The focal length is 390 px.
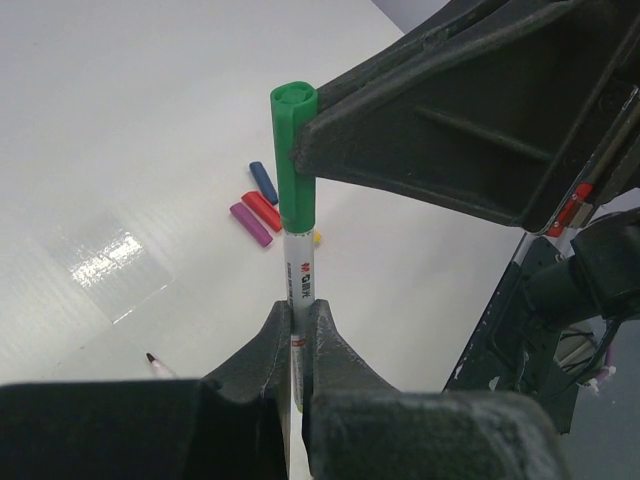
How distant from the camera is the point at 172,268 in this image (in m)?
0.278

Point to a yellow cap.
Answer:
(317, 238)

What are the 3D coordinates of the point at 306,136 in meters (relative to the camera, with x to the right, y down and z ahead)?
(-0.005, -0.027, 0.098)

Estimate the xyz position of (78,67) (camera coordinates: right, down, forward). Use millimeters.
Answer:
(-205, -146, 319)

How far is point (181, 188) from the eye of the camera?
12.21 inches

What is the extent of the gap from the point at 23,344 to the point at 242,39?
1.178 feet

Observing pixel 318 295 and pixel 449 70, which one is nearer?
pixel 449 70

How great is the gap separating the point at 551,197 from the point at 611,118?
0.088ft

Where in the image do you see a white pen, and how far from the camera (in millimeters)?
(298,268), 126 millimeters

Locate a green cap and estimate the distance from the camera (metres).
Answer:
(297,202), 0.110 metres

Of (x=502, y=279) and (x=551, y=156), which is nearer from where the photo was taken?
(x=551, y=156)

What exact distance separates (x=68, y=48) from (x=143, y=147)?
0.111 m

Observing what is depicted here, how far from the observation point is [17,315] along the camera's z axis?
22.5cm

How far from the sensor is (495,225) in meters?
0.474

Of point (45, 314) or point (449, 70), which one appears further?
point (45, 314)

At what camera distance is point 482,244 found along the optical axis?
1.466 feet

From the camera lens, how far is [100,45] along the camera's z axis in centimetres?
33.9

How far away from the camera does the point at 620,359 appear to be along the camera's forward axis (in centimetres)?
45.8

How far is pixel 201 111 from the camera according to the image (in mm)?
355

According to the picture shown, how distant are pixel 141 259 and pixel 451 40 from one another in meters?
0.242
